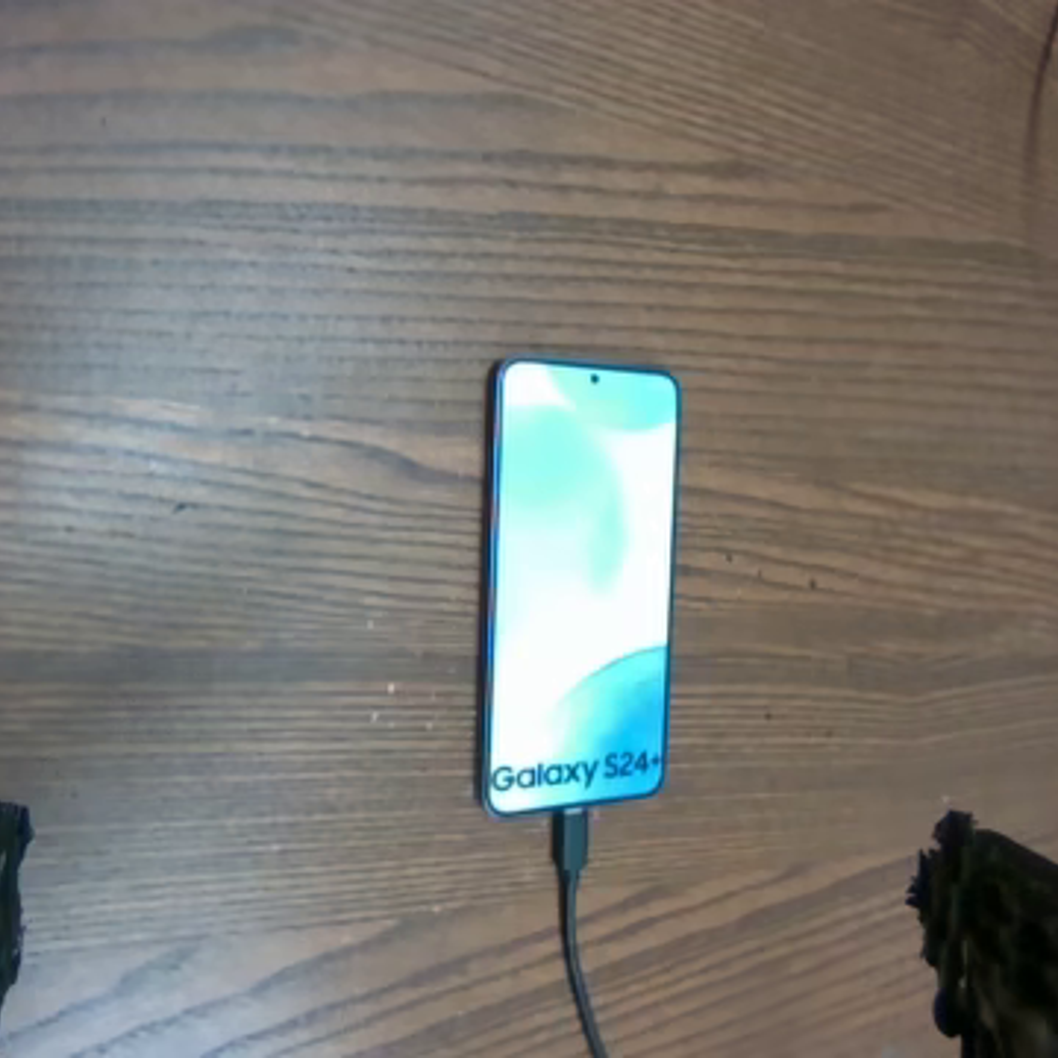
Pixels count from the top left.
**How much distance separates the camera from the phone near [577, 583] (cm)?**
33.9 cm

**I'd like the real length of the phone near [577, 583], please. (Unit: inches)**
6.2 in

